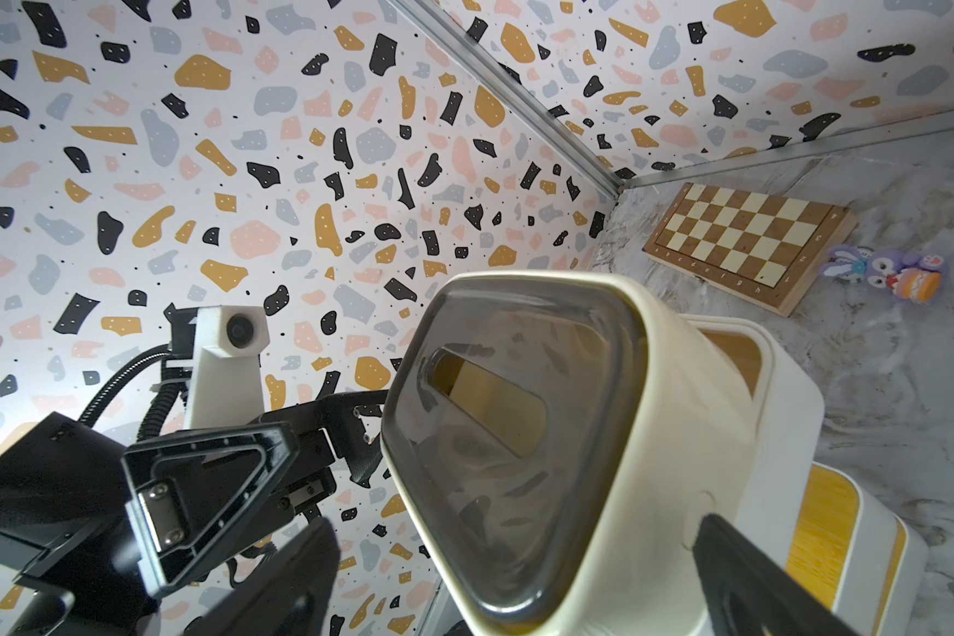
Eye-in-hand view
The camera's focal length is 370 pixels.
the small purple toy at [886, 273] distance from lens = 35 cm
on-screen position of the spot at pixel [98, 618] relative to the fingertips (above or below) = below
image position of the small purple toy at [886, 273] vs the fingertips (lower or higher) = higher
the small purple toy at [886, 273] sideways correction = 35 cm right
